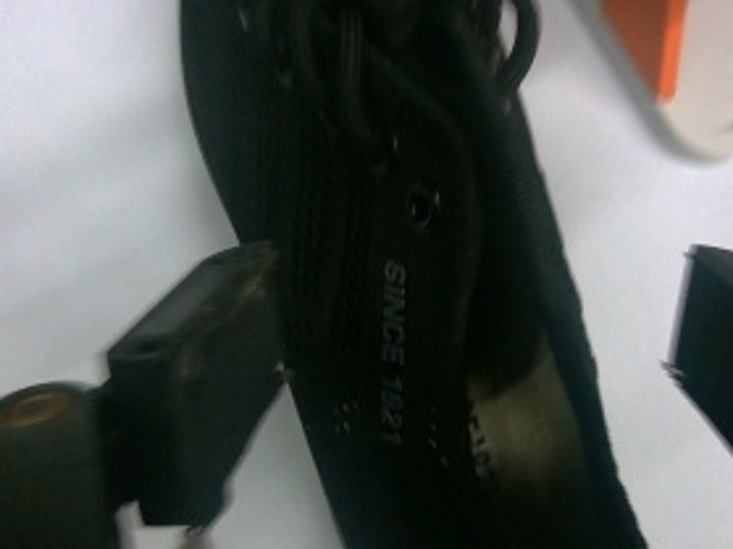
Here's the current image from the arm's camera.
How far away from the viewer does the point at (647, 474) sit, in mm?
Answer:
roughly 188 millimetres
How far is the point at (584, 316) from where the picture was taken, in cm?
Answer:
roughly 19.3 centimetres
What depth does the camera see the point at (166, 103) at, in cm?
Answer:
roughly 20.2 centimetres
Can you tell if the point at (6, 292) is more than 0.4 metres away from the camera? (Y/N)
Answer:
N
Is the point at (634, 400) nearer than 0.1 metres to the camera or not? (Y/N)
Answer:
N
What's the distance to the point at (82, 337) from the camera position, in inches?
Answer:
roughly 7.7 inches
